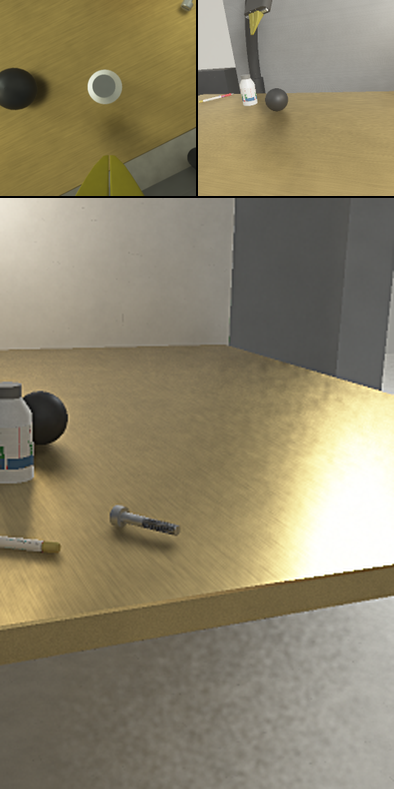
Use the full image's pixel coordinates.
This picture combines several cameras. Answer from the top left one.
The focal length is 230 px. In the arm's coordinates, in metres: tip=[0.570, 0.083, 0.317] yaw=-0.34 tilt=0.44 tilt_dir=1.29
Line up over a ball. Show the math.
Ball: at (14, 89)
Where the gripper would land: (112, 121)
Error right in the picture ~ -0.141 m
Error up in the picture ~ 0.054 m
Picture right, in the arm's axes = (cos(yaw), sin(yaw)) = (cos(-0.34), sin(-0.34)) = (0.943, -0.333)
Picture up, in the arm's axes = (-sin(yaw), cos(yaw)) = (0.333, 0.943)
Move = error right * picture right + error up * picture up = -0.141 * (0.943, -0.333) + 0.054 * (0.333, 0.943) = (-0.115, 0.098) m
Target = tip + move = (0.570, 0.083) + (-0.115, 0.098) = (0.455, 0.181) m
Length of the move = sqrt((-0.115)**2 + 0.098**2) = 0.151 m
Already lined up (within 0.02 m)? 0.151 >= 0.02, so no
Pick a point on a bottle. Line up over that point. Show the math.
Bottle: at (104, 86)
Where the gripper would land: (112, 121)
Error right in the picture ~ -0.009 m
Error up in the picture ~ 0.056 m
Picture right, in the arm's axes = (cos(yaw), sin(yaw)) = (cos(-0.34), sin(-0.34)) = (0.943, -0.333)
Picture up, in the arm's axes = (-sin(yaw), cos(yaw)) = (0.333, 0.943)
Move = error right * picture right + error up * picture up = -0.009 * (0.943, -0.333) + 0.056 * (0.333, 0.943) = (0.010, 0.056) m
Target = tip + move = (0.570, 0.083) + (0.010, 0.056) = (0.580, 0.139) m
Length of the move = sqrt(0.010**2 + 0.056**2) = 0.057 m
Already lined up (within 0.02 m)? 0.057 >= 0.02, so no
